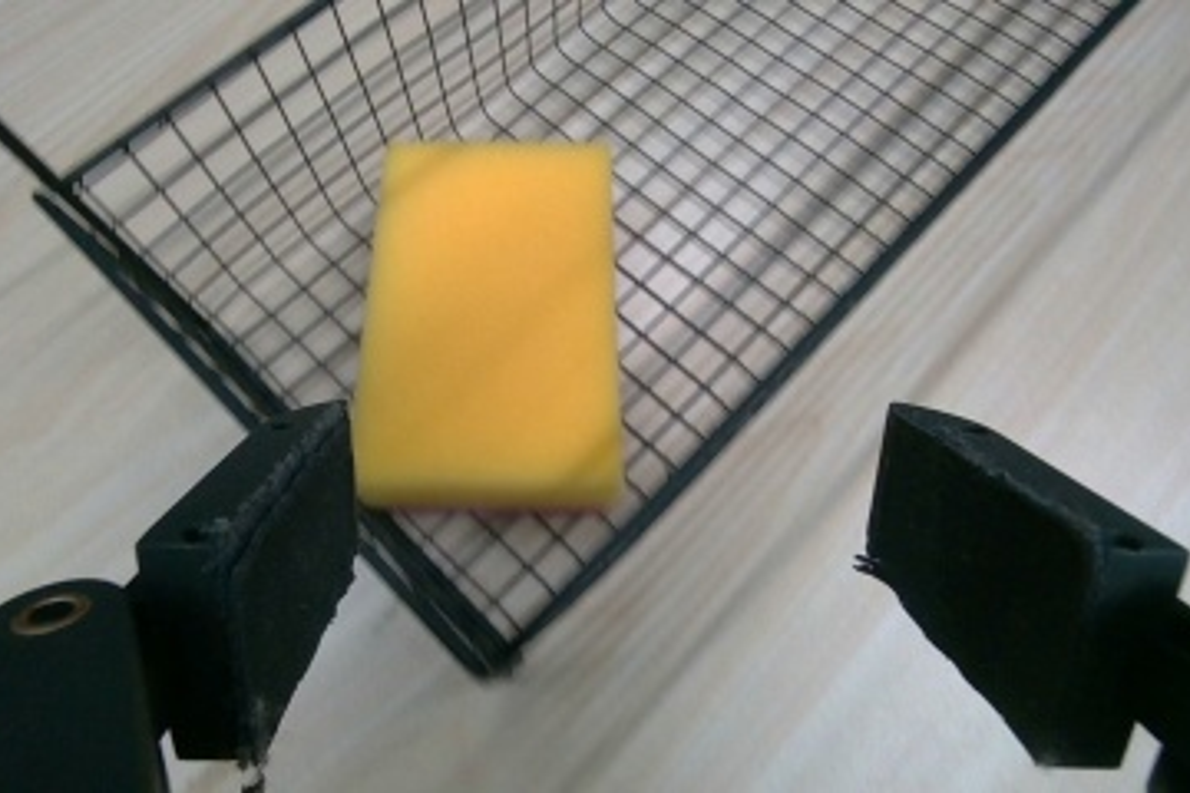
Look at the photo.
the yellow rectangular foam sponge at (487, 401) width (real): 6.7 centimetres
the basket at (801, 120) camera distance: 25.3 centimetres
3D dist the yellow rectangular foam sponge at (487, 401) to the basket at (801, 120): 16.1 centimetres
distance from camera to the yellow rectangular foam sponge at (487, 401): 18.3 centimetres
